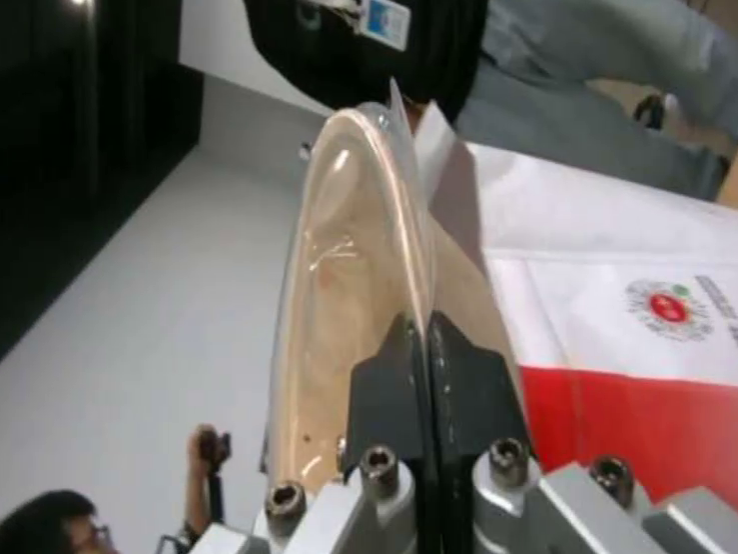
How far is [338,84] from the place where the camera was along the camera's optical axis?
41.37 inches

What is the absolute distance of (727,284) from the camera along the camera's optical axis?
0.22 metres

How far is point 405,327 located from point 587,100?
1071 millimetres

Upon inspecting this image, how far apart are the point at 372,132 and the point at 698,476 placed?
0.15 m

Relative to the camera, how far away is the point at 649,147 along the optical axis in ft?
3.72

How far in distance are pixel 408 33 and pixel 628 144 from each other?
1.811ft

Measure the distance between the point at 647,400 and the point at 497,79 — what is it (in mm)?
930

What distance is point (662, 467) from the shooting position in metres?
0.17

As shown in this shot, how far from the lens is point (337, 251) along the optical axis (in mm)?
196

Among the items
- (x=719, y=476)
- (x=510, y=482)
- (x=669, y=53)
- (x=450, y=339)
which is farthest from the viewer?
(x=669, y=53)

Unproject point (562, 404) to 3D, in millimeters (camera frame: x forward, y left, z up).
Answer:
(174, -71, -35)

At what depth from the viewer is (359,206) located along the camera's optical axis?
0.19 m

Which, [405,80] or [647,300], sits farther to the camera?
[405,80]

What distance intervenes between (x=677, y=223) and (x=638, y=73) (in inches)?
36.16

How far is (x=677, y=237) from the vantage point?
9.94 inches

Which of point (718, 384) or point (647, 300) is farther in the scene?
point (647, 300)

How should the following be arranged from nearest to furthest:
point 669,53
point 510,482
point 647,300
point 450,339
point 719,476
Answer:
point 510,482
point 450,339
point 719,476
point 647,300
point 669,53

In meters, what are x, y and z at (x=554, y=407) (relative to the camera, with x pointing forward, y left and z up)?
(0.176, -0.069, -0.036)

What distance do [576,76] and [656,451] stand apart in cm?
98.8

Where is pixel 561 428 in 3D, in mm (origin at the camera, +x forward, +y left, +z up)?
(174, -71, -42)

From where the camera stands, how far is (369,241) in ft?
0.61

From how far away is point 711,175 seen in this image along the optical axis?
1231 mm

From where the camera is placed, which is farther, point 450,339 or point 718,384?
point 718,384
